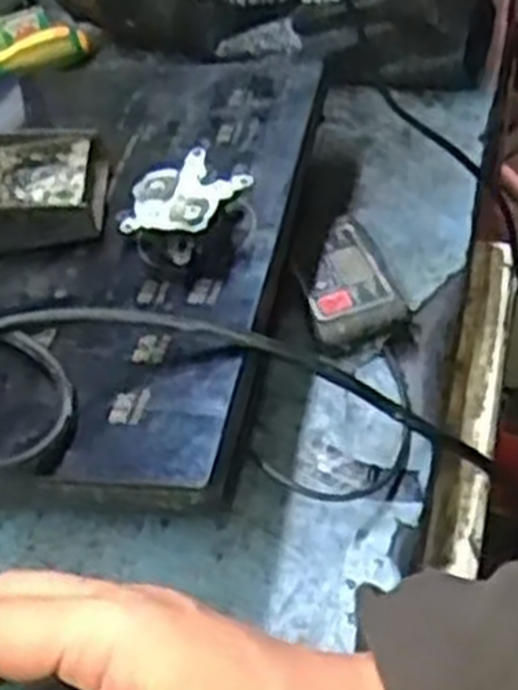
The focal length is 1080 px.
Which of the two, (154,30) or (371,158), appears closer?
(371,158)

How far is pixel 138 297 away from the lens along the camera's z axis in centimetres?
49.4

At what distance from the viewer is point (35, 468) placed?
1.396ft

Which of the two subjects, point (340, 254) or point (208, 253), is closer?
point (208, 253)

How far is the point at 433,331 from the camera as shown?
1.736 ft

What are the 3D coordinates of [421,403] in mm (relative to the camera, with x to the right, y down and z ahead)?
(75, 27, 500)

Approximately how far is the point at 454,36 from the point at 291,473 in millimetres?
298

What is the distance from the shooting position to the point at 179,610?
348 mm

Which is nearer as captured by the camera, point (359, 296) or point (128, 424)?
point (128, 424)

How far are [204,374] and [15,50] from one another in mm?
408

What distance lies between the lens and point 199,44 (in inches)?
29.34

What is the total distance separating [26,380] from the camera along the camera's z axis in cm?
46.8

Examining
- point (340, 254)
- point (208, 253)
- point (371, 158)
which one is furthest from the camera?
point (371, 158)

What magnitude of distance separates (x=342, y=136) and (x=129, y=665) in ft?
1.330

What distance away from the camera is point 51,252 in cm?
52.4

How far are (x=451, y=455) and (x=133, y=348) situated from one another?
0.507 ft

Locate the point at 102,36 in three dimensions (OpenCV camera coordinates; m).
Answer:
(-0.116, -0.228, 0.784)

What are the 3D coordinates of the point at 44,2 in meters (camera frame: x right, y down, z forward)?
(-0.168, -0.268, 0.830)

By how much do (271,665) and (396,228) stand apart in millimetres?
300

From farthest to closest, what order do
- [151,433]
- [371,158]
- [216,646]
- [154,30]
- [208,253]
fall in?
[154,30] > [371,158] > [208,253] > [151,433] > [216,646]

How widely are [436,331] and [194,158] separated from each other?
0.477ft

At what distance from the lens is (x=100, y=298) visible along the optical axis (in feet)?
1.640

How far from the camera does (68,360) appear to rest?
18.86 inches
